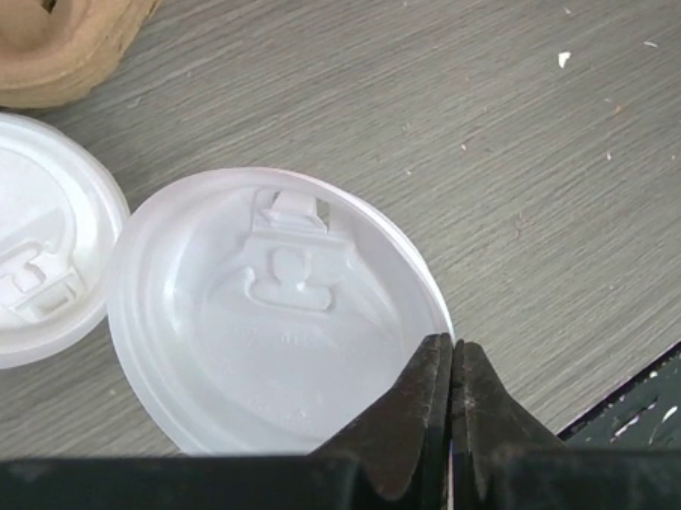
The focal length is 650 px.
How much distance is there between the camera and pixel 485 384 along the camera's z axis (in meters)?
0.106

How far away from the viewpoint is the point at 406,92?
0.336m

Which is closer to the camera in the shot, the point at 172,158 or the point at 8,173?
the point at 8,173

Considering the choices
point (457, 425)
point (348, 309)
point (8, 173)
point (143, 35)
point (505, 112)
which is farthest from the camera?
point (505, 112)

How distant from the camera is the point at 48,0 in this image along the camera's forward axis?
0.866 ft

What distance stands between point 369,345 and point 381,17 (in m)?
0.223

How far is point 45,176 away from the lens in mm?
263

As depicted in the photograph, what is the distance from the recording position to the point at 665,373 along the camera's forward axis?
15.00 inches

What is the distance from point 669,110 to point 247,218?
0.326 m

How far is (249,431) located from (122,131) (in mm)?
179

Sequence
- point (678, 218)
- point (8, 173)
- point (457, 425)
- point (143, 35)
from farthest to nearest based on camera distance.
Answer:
point (678, 218) > point (143, 35) > point (8, 173) > point (457, 425)

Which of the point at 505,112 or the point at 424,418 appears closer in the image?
the point at 424,418

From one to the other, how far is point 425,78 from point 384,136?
1.51 inches

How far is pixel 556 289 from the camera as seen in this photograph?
1.184ft

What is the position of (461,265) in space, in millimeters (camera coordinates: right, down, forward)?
(66, 6, 346)

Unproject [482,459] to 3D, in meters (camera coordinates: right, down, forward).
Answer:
(0.017, 0.024, 0.074)

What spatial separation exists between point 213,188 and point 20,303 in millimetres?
150

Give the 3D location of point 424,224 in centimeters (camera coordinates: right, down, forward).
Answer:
(4.5, -1.6, 34.0)

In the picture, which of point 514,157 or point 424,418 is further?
point 514,157

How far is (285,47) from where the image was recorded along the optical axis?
1.053ft

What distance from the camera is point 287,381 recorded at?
0.169 metres

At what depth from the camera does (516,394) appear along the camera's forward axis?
0.356 metres

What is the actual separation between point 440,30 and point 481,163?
7.2 centimetres
